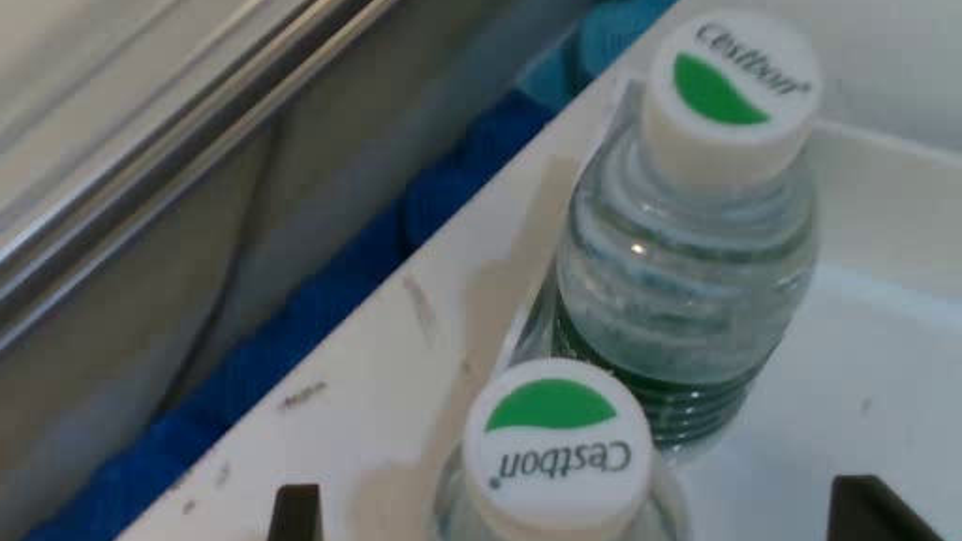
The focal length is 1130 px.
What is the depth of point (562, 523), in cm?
18.1
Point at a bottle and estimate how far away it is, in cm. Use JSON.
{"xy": [558, 526], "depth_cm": 18.2}
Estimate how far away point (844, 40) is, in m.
0.437
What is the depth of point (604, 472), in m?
0.181
